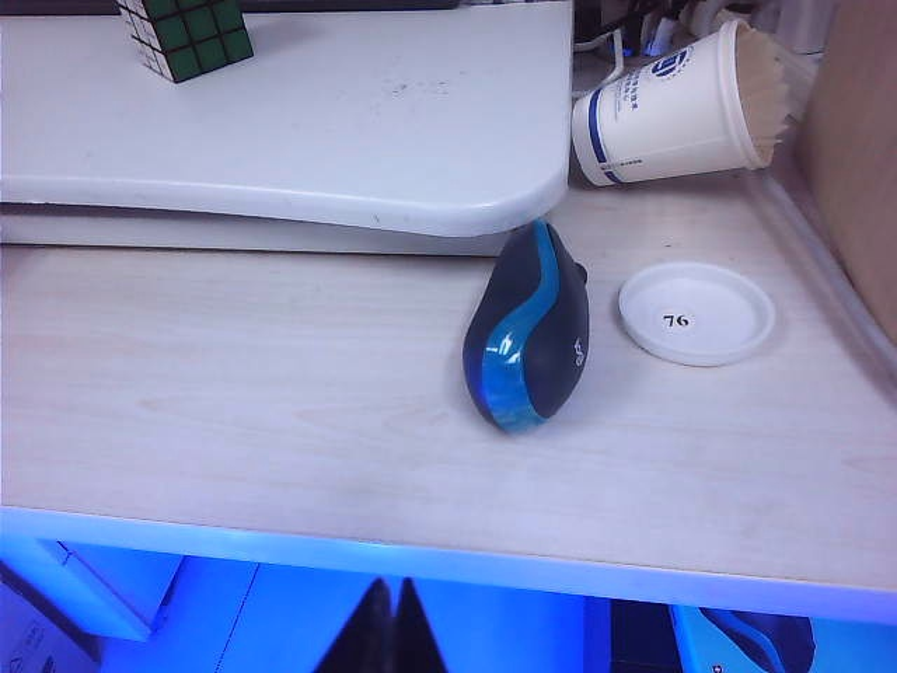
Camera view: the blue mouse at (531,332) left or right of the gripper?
Right

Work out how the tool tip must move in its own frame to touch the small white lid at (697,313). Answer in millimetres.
Right: 119 millimetres / down: 69 millimetres / forward: 205 millimetres

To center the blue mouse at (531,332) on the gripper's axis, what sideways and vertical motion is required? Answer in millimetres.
Right: 34 millimetres / down: 40 millimetres

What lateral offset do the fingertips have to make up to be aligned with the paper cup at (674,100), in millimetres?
Right: 114 millimetres

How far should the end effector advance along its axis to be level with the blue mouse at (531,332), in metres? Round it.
0.14 metres

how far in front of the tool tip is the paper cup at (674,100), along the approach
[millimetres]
280 millimetres

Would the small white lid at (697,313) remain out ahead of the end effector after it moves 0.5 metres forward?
No

